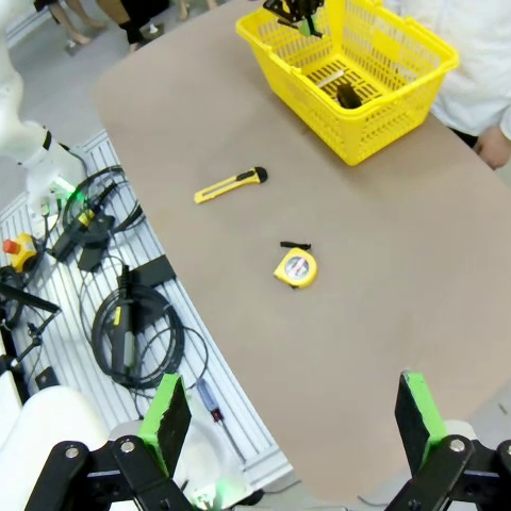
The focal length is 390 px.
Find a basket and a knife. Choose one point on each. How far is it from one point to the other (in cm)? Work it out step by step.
Basket: pixel (347, 64), depth ≈ 78.2 cm
Knife: pixel (230, 186), depth ≈ 70.7 cm
Difference across the image ≈ 38.7 cm
Depth difference = 78.2 − 70.7 = 7.5 cm
Total distance = √(difference across the image² + depth difference²) = √(38.7² + 7.5²) = 39.4 cm
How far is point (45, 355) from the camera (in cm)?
80.6
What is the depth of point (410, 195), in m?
0.658
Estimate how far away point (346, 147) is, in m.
0.625
